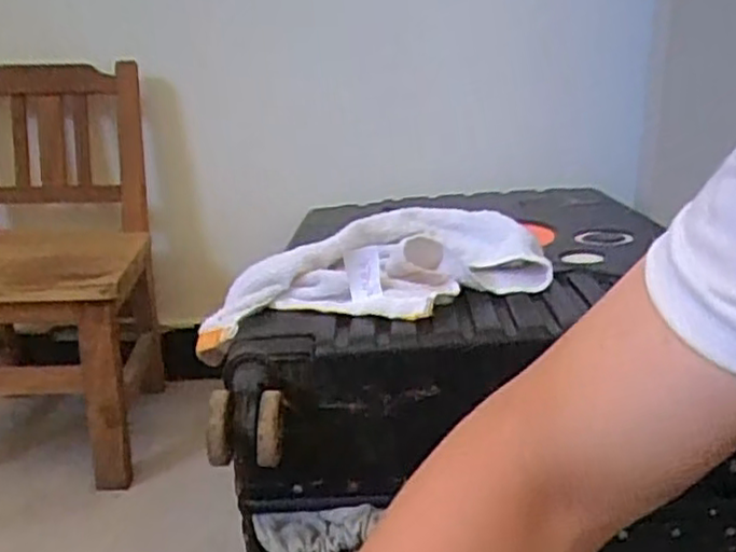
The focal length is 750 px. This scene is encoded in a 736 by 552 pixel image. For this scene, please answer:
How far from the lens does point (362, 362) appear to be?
562mm

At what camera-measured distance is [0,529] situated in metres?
0.830

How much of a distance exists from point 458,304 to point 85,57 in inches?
27.50

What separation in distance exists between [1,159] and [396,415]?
85.0 cm

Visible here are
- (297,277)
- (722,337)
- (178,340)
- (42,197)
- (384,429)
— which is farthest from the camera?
(178,340)

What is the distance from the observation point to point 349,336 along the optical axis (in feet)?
1.893

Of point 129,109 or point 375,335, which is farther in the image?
point 129,109

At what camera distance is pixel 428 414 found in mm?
569

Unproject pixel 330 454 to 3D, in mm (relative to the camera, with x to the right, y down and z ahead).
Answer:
(-29, 138, 578)

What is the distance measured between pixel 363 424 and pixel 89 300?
412 mm

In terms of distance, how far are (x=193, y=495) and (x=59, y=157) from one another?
59.7 centimetres

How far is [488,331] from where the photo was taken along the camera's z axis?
0.577 m

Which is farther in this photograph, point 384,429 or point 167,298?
point 167,298

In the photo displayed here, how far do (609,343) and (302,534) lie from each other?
35.0 cm

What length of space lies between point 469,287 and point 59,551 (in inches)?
21.67

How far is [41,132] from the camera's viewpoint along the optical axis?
113.4 cm

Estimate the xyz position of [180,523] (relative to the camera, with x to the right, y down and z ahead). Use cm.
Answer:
(-21.3, 28.0, 84.8)

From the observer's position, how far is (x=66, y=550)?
828 millimetres

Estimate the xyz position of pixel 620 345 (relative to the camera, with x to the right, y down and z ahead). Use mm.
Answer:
(96, 26, 283)

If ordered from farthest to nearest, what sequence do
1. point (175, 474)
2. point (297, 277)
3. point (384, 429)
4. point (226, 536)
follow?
1. point (175, 474)
2. point (226, 536)
3. point (297, 277)
4. point (384, 429)

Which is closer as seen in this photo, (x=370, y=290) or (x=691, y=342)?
(x=691, y=342)

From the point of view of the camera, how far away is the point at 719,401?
0.246 m

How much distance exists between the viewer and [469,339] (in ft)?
1.873
